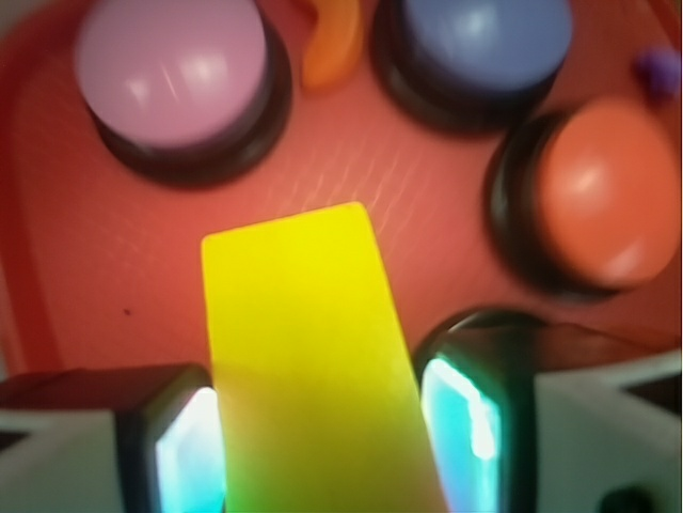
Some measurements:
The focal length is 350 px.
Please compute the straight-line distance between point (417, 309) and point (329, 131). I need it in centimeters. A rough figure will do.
approximately 9 centimeters
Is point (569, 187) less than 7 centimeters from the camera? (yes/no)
no
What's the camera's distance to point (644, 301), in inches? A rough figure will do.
approximately 6 inches
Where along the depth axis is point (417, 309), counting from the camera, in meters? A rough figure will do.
approximately 0.15 meters
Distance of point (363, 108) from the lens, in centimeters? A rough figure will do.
approximately 15 centimeters
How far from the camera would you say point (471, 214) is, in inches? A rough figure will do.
approximately 6 inches
